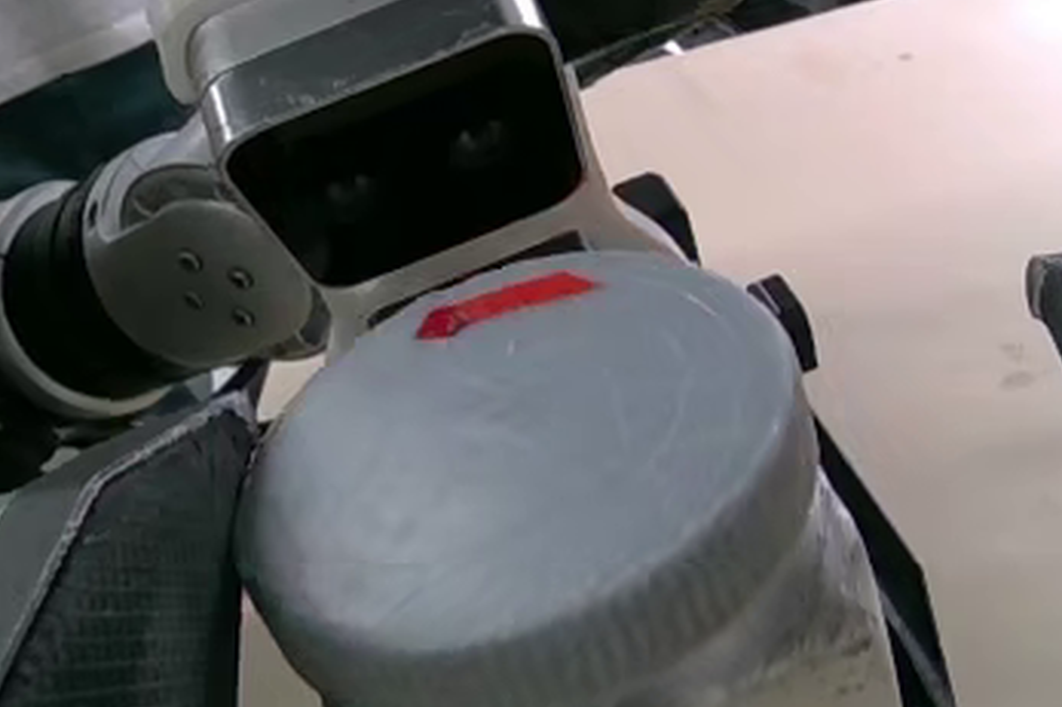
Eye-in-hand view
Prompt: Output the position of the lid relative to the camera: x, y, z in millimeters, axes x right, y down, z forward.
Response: (-1, 12, 90)

